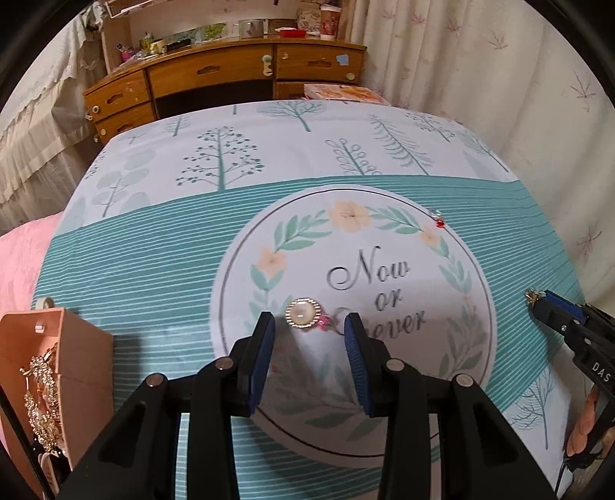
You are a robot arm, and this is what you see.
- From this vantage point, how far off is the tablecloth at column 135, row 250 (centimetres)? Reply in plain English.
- Somewhere near 14.9 centimetres.
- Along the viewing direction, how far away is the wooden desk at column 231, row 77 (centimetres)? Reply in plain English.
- 65.5 centimetres.
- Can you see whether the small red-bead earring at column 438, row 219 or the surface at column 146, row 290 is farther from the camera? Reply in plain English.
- The small red-bead earring at column 438, row 219, it's more distant.
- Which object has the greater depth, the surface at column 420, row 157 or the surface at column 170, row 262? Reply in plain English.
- The surface at column 420, row 157 lies farther out.
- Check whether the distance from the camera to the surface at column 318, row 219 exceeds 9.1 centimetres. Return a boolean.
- True
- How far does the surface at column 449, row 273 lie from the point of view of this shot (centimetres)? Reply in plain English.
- Roughly 15.6 centimetres from the viewpoint.
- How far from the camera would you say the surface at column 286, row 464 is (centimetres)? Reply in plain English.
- 8.8 centimetres from the camera.
